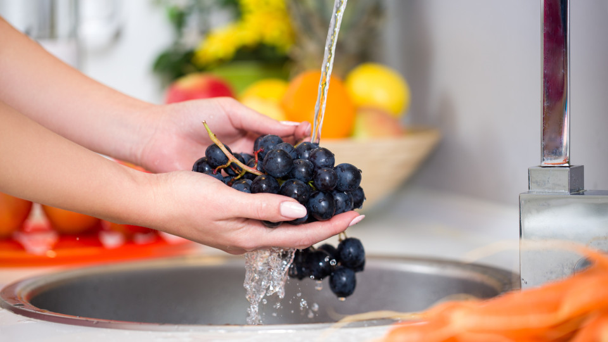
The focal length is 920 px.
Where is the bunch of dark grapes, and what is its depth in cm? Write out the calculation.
Location: (303, 187)
Opposite edges: (203, 122), (364, 264)
Size in the image = √((364 - 203)² + (264 - 122)²) = 215 px
Physical size ≈ 14.9 cm
Depth = focal length · physical size / size in the image = 920 · 14.9 / 215 = 63.8 cm
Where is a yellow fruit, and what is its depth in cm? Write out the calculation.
Location: (379, 88)
Opposite edges: (348, 74), (409, 102)
Size in the image = √((409 - 348)² + (102 - 74)²) = 67 px
Physical size ≈ 7.5 cm
Depth = focal length · physical size / size in the image = 920 · 7.5 / 67 = 103.0 cm
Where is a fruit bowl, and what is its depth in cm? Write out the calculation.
Location: (384, 158)
Opposite edges: (336, 163), (436, 144)
Size in the image = √((436 - 336)² + (163 - 144)²) = 102 px
Physical size ≈ 10.5 cm
Depth = focal length · physical size / size in the image = 920 · 10.5 / 102 = 94.7 cm
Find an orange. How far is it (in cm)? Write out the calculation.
Location: (308, 99)
Opposite edges: (287, 87), (353, 122)
Size in the image = √((353 - 287)² + (122 - 87)²) = 75 px
Physical size ≈ 7.8 cm
Depth = focal length · physical size / size in the image = 920 · 7.8 / 75 = 95.7 cm
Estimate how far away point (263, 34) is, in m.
1.298
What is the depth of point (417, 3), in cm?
110.7
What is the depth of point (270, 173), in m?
0.628
